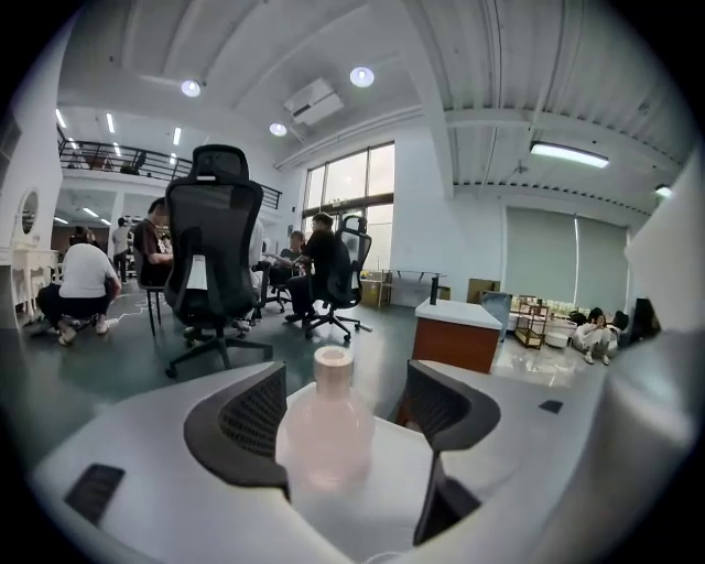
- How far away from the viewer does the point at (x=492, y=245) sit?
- 273 cm
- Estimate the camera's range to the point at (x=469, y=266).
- 299 cm
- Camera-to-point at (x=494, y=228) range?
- 269 cm
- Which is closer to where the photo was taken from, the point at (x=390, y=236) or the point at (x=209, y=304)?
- the point at (x=209, y=304)
